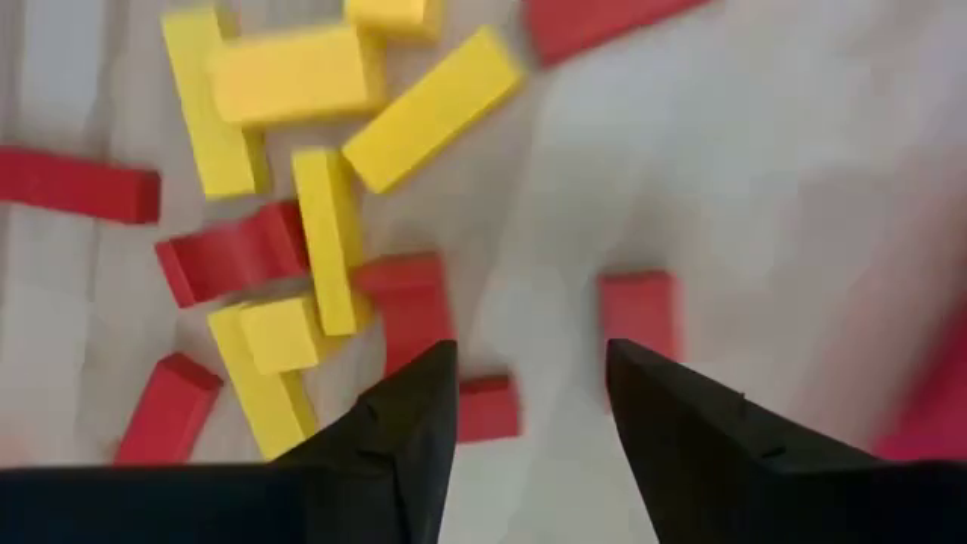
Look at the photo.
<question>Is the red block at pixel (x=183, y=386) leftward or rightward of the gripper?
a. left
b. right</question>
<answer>a. left</answer>
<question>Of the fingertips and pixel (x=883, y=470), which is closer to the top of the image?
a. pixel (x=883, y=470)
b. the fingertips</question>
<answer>b. the fingertips</answer>
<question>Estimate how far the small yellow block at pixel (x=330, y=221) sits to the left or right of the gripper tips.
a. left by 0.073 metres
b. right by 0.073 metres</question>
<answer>a. left by 0.073 metres</answer>
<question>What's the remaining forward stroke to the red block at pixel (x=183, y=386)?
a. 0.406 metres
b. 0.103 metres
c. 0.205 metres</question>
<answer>b. 0.103 metres</answer>
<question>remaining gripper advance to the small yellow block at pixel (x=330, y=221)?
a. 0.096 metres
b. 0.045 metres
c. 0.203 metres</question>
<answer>a. 0.096 metres</answer>
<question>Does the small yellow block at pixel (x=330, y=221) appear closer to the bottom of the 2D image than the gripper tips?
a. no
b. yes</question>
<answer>a. no</answer>
